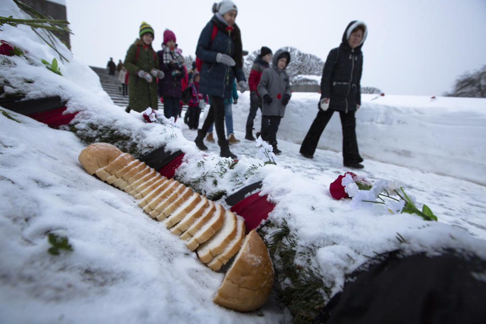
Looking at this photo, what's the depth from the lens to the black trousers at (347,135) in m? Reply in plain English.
2.70 m.

